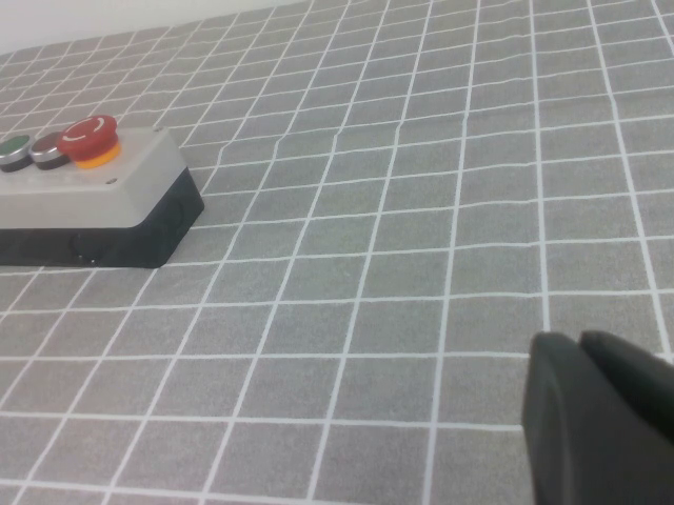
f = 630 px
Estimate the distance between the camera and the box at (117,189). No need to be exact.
0.37 metres

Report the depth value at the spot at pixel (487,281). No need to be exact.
0.32 metres

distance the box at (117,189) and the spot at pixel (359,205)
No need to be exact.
0.14 metres

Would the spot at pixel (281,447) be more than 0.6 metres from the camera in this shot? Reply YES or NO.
NO

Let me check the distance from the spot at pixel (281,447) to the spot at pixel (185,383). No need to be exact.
0.07 metres

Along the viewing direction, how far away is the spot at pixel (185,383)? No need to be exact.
0.32 metres

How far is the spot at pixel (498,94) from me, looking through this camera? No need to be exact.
0.46 metres

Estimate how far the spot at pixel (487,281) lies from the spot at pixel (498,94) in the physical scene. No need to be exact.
0.20 metres

